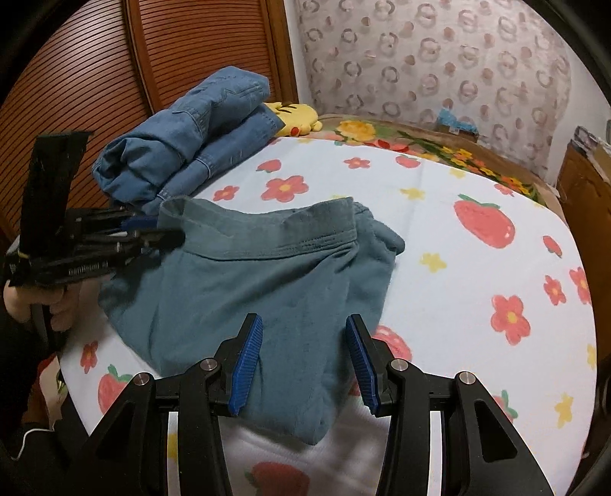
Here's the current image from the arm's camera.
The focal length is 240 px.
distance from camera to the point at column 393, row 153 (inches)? The camera is 12 inches from the point at column 393, row 153.
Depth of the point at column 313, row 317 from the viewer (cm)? The point at column 313, row 317 sits about 13 centimetres away.
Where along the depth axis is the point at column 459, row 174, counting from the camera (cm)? Its depth is about 25 centimetres.
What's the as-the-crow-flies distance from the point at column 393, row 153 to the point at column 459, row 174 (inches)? approx 4 inches
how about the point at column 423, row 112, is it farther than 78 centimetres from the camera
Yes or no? yes
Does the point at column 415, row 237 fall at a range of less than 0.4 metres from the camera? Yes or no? yes
